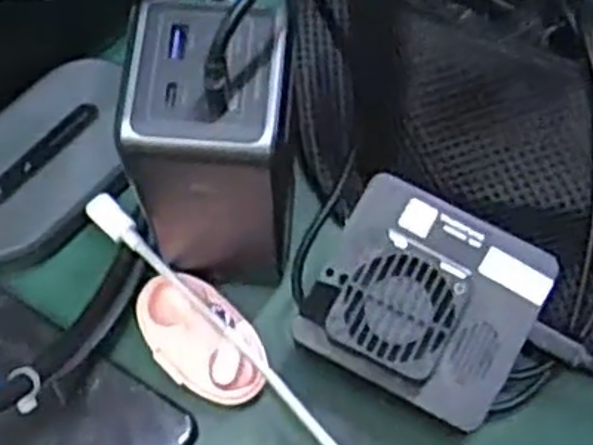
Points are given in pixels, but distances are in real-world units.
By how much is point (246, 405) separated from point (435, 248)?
0.094 m

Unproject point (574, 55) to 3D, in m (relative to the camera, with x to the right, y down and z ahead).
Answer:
(0.107, -0.064, 0.347)

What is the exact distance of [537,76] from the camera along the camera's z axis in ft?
1.147

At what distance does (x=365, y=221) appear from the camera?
33.8 centimetres

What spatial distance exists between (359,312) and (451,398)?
4.5cm

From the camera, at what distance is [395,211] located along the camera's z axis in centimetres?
33.7

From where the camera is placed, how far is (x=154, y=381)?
357 millimetres

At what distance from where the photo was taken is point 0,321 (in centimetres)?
36.8

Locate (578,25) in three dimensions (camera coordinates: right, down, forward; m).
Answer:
(0.111, -0.077, 0.357)

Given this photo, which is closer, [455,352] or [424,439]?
[455,352]

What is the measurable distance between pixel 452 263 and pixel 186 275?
0.105 meters

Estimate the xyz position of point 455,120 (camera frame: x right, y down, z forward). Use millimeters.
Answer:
(63, -40, 359)

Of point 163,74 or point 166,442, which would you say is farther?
point 166,442

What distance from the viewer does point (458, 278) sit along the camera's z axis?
327mm

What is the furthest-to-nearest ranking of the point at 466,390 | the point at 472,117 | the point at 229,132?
the point at 472,117
the point at 466,390
the point at 229,132

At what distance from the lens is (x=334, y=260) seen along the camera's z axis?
33.6cm

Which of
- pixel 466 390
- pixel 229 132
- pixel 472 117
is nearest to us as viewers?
pixel 229 132

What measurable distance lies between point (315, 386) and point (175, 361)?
5.6 cm

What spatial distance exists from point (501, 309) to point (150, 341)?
135 mm

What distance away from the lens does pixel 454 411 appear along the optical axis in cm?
32.2

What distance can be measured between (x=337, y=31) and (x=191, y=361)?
0.158m

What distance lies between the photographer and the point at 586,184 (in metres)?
0.346

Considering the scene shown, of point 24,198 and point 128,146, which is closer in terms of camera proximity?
point 128,146
